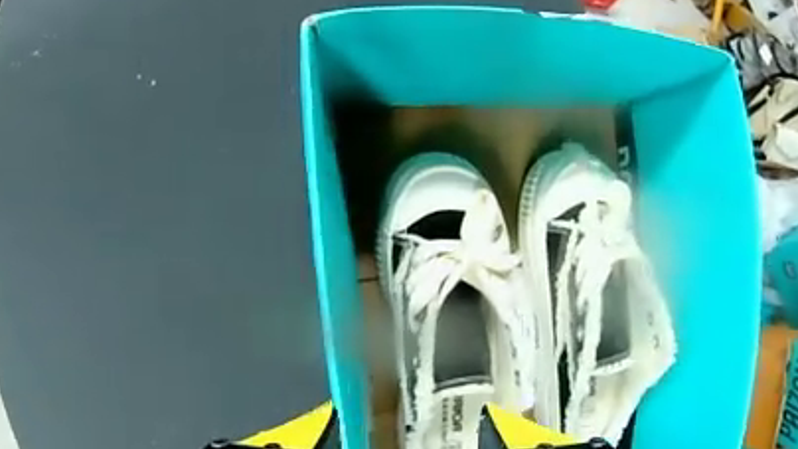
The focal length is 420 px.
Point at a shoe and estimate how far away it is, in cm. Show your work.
Pixel: (453, 277)
Edges: (396, 333), (527, 316)
Apparent span = sqrt((527 - 396)**2 + (333 - 316)**2) = 132 px
Physical span ~ 8.4 cm
Depth = focal length * physical span / apparent span = 420 * 8.4 / 132 = 26.7 cm
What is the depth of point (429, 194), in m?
0.274
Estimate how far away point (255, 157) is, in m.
0.310
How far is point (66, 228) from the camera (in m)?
0.280
